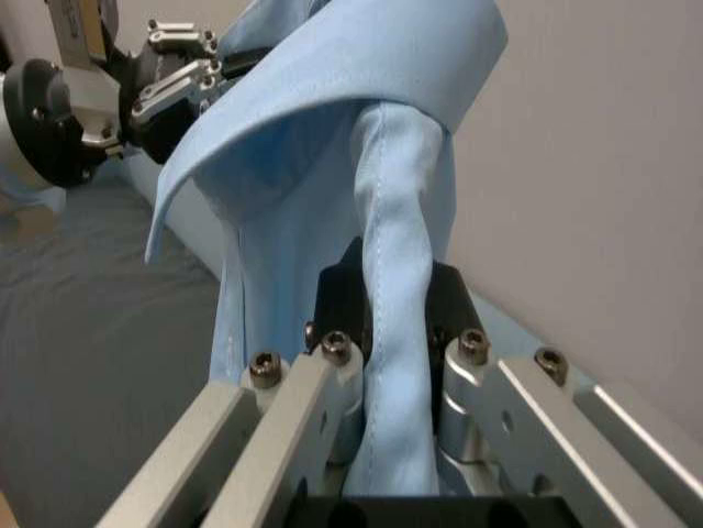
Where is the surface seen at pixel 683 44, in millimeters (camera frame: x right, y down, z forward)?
(422, -208, 444)

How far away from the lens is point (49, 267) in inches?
44.63

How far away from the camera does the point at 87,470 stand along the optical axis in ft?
2.540

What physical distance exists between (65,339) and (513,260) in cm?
114.9

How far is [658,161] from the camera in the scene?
1.598 ft

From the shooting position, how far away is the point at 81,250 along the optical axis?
1.207 meters

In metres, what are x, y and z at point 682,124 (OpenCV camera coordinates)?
(0.440, -0.138, 0.462)

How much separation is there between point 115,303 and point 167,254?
0.222 metres

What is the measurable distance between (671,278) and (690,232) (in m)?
0.056

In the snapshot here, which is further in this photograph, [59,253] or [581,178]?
[59,253]

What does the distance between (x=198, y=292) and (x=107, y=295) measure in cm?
26.9

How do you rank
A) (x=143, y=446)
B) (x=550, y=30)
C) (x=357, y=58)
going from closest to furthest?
(x=357, y=58) → (x=550, y=30) → (x=143, y=446)

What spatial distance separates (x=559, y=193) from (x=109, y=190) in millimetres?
1605

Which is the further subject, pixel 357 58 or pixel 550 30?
pixel 550 30

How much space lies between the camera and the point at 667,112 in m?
0.469

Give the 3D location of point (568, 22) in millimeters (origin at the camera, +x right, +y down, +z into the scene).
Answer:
(318, -263, 508)

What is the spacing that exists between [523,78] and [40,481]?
110.2 centimetres

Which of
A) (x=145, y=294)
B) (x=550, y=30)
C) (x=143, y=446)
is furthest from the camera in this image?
(x=145, y=294)

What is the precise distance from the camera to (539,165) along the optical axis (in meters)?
0.584

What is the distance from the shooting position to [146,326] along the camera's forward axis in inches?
41.40

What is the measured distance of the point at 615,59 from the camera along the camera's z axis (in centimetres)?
48.7

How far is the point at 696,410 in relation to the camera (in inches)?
21.23
